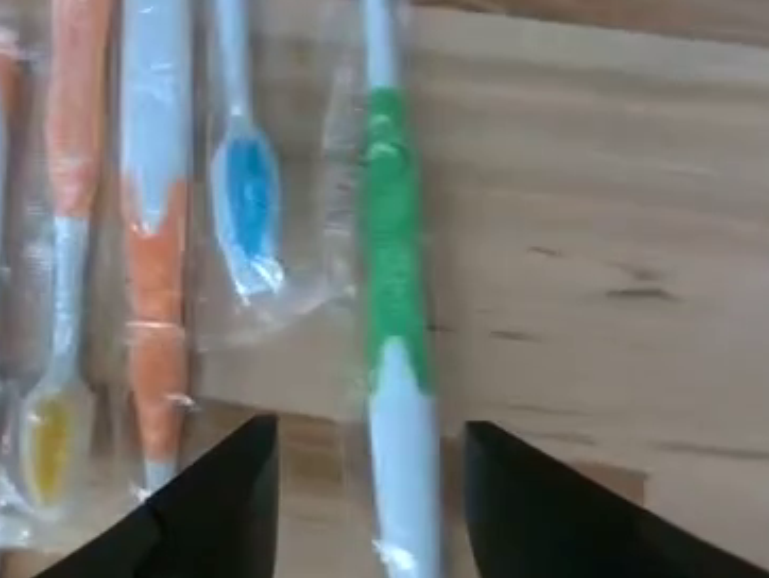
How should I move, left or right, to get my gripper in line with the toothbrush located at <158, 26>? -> Relative to my fingers, the toothbrush located at <158, 26> is on my left.
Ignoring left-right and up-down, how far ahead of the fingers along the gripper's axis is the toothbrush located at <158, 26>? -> Counting only the direction the gripper points, the toothbrush located at <158, 26> is ahead of the jaw tips by 5.6 centimeters.
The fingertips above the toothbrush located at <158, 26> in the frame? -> No.
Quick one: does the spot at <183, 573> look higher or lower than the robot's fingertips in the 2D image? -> The spot at <183, 573> is lower in the 2D image.
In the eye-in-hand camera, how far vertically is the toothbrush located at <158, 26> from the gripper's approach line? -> The up/down move of the end effector in its own frame that lines it up with the toothbrush located at <158, 26> is 6.6 centimeters up.
